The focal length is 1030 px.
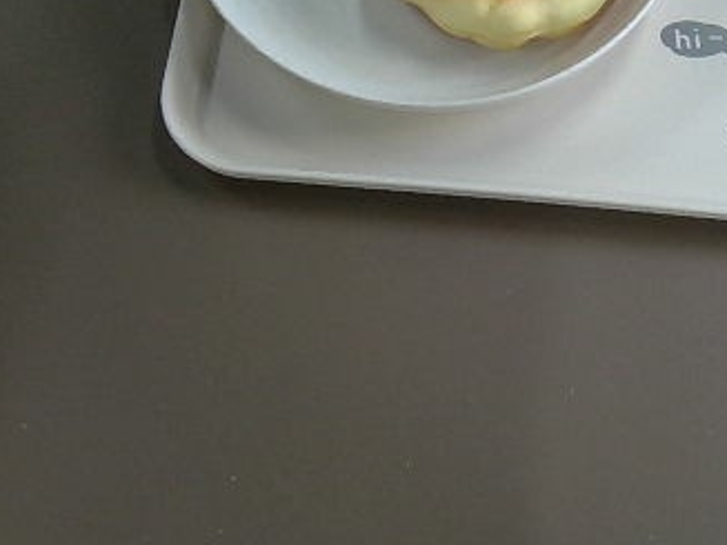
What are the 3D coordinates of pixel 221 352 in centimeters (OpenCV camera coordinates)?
(-5.1, 2.9, 38.0)

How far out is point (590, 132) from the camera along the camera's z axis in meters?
0.388

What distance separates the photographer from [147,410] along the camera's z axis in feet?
1.235

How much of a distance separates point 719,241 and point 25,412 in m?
0.258

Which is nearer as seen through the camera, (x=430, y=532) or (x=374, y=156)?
(x=430, y=532)

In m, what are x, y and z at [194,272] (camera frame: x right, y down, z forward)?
(-0.062, 0.000, 0.391)

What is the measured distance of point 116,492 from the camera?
36.9cm

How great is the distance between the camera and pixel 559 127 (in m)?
0.390

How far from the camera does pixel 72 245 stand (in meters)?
0.401

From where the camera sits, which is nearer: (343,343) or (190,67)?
(343,343)

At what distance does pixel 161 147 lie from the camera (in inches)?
16.13

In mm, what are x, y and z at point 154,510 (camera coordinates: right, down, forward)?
(-71, 82, 365)

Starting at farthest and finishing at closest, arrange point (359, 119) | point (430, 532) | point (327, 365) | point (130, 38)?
point (130, 38)
point (359, 119)
point (327, 365)
point (430, 532)

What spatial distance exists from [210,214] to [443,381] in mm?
110

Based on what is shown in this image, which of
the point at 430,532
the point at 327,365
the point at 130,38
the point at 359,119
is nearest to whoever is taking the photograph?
the point at 430,532

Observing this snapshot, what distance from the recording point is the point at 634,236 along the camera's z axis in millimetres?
374

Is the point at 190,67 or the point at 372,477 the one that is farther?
the point at 190,67

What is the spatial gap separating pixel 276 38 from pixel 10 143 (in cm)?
11.1

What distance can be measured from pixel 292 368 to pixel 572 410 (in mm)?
101

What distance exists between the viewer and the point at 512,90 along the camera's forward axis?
374mm

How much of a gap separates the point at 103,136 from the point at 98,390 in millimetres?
100

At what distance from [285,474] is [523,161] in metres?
0.144

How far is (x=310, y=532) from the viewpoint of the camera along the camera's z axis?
35.6cm
